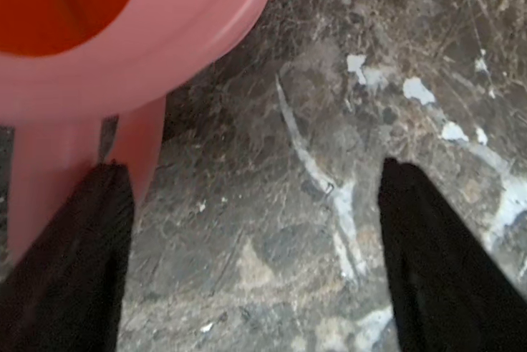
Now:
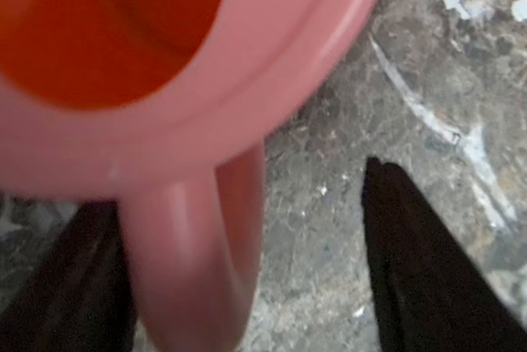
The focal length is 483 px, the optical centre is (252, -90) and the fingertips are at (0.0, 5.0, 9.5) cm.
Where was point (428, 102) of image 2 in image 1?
[313, 149]
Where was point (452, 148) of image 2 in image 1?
[324, 196]
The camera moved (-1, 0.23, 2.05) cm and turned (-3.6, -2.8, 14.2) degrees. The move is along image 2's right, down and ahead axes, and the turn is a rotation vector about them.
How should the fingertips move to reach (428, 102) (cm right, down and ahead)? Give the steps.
Same point in image 1: (313, 149)
Lens distortion: small, but non-square pixels can throw off triangulation
Estimated depth ≈ 16.7 cm
Right of the camera ≈ 6.1 cm
Down from the camera ≈ 6.2 cm
Offset = (right, down, depth) - fingertips = (6.1, 6.2, 16.7) - (0.0, 5.0, 9.5) = (6.1, 1.2, 7.2) cm
Would closing now pinch that exact spot? no
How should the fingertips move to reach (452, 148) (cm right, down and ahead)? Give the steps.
Same point in image 1: (324, 196)
Lens distortion: small, but non-square pixels can throw off triangulation
Estimated depth ≈ 16.4 cm
Right of the camera ≈ 6.8 cm
Down from the camera ≈ 7.6 cm
Offset = (right, down, depth) - fingertips = (6.8, 7.6, 16.4) - (0.0, 5.0, 9.5) = (6.8, 2.6, 6.9) cm
Would closing now pinch that exact spot? no
